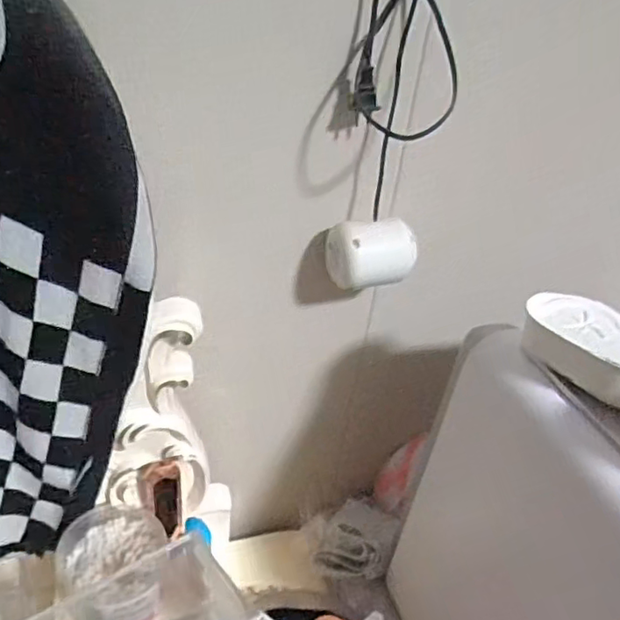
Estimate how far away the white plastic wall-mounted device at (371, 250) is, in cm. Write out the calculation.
Edges: (324, 254), (417, 254)
Actual size: about 9.8 cm
Size in pixels = 417 - 324 = 93 px
Focal length: about 580 px
Distance = focal length * actual size / size in pixels = 580 * 9.8 / 93 = 61.1 cm
